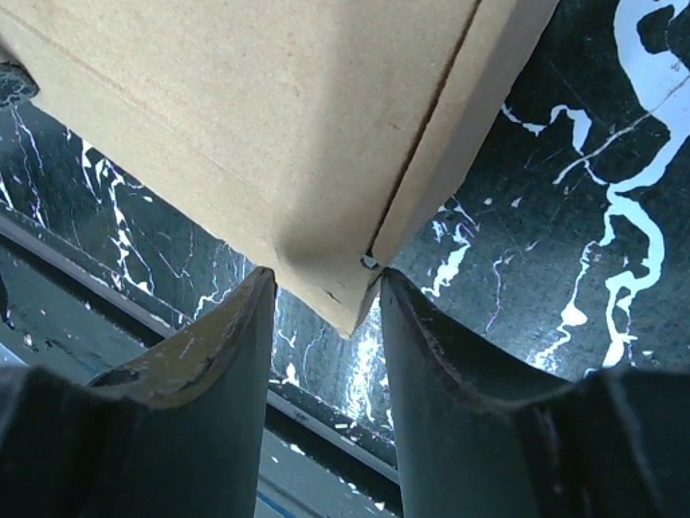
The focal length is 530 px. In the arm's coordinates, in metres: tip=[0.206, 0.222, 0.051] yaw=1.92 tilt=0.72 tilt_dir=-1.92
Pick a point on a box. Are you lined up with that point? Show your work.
Box: pixel (298, 59)
Spot straight below the gripper: (329, 282)
Error right in the image ≈ 0.004 m
Error up in the image ≈ 0.063 m
Image right, in the arm's axes = (cos(yaw), sin(yaw)) = (cos(1.92), sin(1.92)) = (-0.342, 0.940)
Image up, in the arm's axes = (-sin(yaw), cos(yaw)) = (-0.940, -0.342)
Move = error right × image right + error up × image up = 0.004 × (-0.342, 0.940) + 0.063 × (-0.940, -0.342) = (-0.061, -0.018) m
New position = tip + move = (0.206, 0.222) + (-0.061, -0.018) = (0.145, 0.204) m
Distance to move = √((-0.061)² + (-0.018)²) = 0.064 m
Lined up (within 0.02 m)? 0.064 ≥ 0.02, so no
